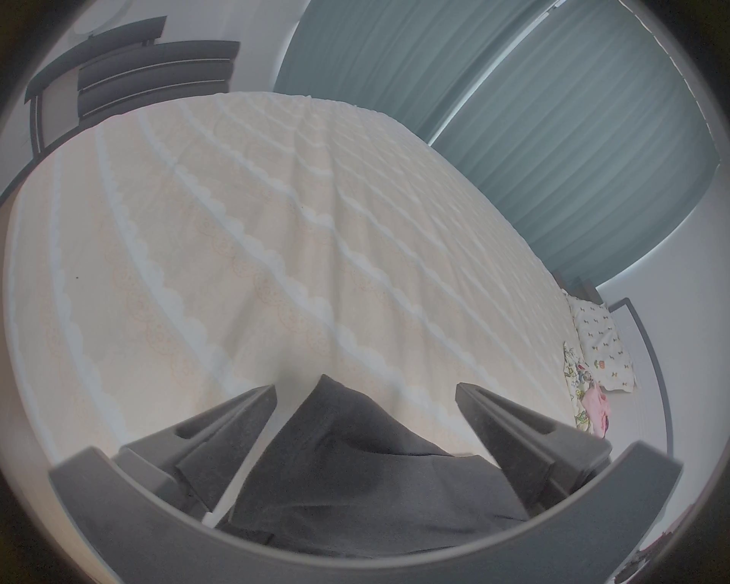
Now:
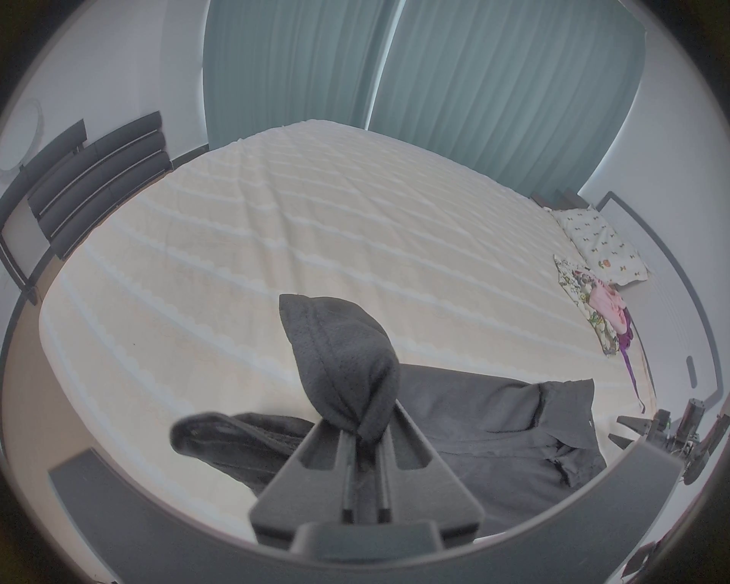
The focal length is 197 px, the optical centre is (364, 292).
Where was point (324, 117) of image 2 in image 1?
[393, 118]
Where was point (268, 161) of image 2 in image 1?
[333, 128]
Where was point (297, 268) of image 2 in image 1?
[336, 264]
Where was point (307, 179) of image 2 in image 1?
[370, 164]
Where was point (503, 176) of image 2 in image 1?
[535, 244]
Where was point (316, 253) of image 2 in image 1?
[364, 254]
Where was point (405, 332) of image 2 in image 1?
[439, 396]
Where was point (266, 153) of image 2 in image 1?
[333, 120]
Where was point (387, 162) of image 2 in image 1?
[447, 185]
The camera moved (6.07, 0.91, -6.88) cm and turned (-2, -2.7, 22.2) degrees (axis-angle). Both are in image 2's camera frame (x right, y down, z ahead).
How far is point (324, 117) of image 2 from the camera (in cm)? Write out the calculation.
In image 1: (393, 118)
Lens distortion: too large to triangulate
Depth by eye ≈ 114.7 cm
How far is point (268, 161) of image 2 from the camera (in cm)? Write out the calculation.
In image 1: (333, 128)
Lens distortion: too large to triangulate
Depth by eye ≈ 43.4 cm
